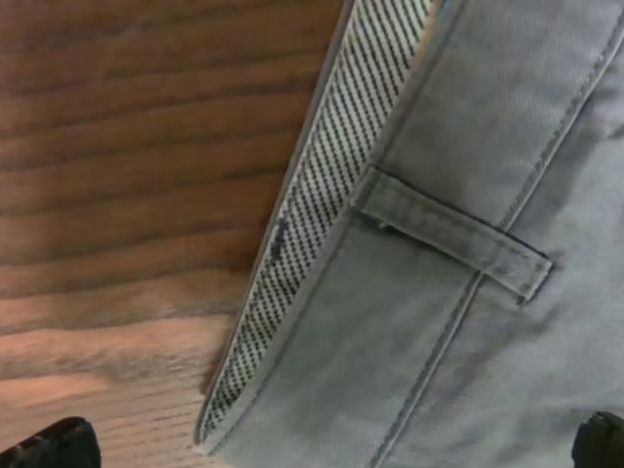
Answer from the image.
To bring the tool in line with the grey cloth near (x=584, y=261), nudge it right.
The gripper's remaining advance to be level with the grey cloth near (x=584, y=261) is 6 cm.
